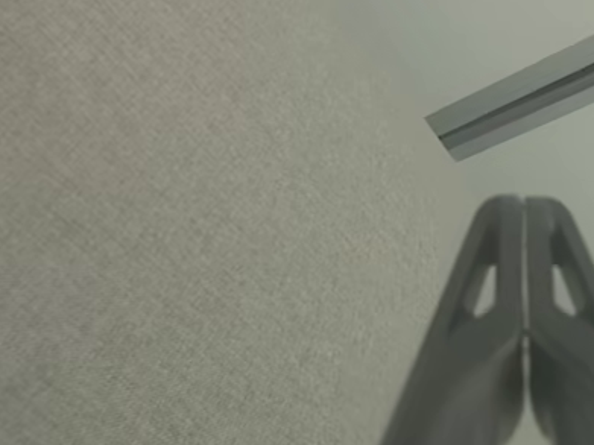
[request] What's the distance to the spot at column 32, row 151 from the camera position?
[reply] I'd estimate 21.7 cm.
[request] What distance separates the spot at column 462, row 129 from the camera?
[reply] The depth is 79.6 cm.
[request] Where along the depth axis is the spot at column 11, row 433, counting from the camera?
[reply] I'd say 18.7 cm.
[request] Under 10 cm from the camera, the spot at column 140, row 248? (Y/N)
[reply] N
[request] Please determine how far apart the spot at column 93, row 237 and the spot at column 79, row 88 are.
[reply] roughly 4.5 cm
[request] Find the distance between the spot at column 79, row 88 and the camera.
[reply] Close to 23.6 cm.
